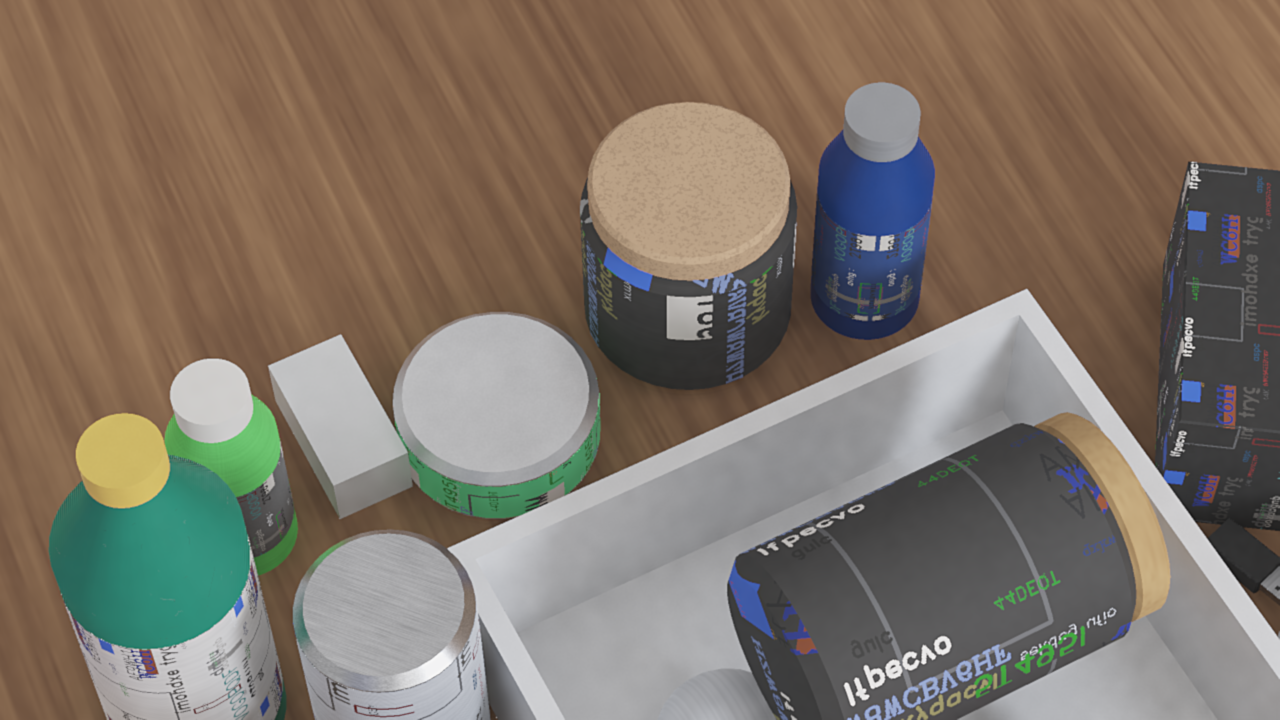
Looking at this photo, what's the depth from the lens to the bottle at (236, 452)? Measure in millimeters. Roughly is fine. Roughly 1118 millimetres.
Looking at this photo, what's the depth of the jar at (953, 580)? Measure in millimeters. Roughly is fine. Roughly 1028 millimetres.
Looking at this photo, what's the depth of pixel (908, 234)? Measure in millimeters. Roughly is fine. Roughly 1189 millimetres.
